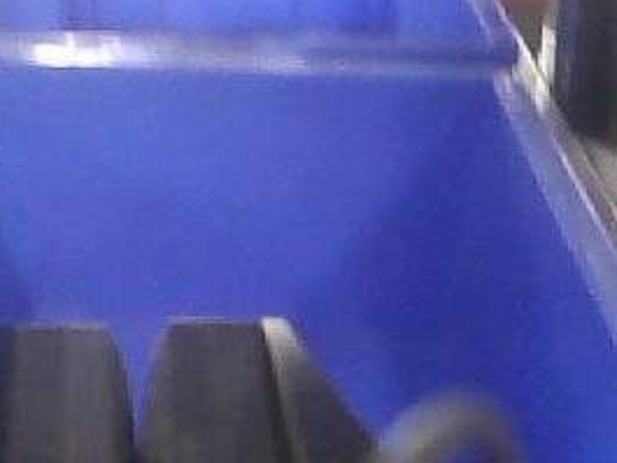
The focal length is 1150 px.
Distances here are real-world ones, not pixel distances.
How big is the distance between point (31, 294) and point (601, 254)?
35.8 cm

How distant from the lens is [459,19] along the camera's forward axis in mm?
778

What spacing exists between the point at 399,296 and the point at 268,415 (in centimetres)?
61.0

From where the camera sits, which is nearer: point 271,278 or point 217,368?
point 217,368

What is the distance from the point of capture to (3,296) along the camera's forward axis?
699mm

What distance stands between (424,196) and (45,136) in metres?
0.222

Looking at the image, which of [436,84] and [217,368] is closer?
[217,368]

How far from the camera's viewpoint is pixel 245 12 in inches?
44.34

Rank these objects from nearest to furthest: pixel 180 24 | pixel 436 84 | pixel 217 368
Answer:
pixel 217 368
pixel 436 84
pixel 180 24

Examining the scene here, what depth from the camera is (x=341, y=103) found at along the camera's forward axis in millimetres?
653

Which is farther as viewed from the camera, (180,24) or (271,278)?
(180,24)

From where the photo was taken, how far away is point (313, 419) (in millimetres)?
99

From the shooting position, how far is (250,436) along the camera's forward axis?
97 mm

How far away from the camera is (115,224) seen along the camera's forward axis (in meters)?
0.682

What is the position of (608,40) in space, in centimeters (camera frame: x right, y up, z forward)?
(24.9, 16.2, 100.3)

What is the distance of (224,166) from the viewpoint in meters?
0.668

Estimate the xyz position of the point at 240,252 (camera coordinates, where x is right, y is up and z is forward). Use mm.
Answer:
(-40, -13, 693)

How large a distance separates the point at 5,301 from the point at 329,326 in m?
0.198

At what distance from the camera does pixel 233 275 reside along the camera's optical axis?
700 millimetres

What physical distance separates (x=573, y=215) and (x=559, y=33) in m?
0.500

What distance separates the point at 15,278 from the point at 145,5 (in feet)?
1.611

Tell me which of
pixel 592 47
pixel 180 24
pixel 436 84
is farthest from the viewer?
pixel 180 24

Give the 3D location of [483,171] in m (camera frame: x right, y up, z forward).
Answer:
(0.094, 0.034, 0.649)
